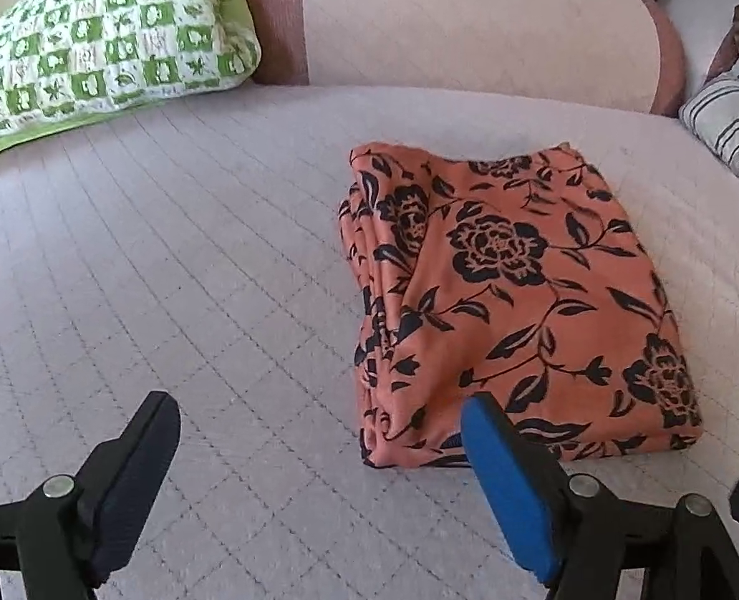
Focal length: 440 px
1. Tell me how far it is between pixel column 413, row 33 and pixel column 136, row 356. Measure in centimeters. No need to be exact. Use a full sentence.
The distance from pixel column 413, row 33 to pixel column 136, row 356 is 59 centimeters.
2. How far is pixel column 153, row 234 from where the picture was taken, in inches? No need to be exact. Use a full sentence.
Pixel column 153, row 234 sits 14 inches from the camera.
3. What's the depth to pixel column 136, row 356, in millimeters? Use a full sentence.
In this image, the depth of pixel column 136, row 356 is roughly 272 millimeters.
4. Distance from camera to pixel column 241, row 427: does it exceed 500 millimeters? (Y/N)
N
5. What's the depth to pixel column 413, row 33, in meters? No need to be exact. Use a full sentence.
The estimated depth of pixel column 413, row 33 from the camera is 0.58 meters.
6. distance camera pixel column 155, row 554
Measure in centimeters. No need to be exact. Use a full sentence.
The camera is separated from pixel column 155, row 554 by 19 centimeters.
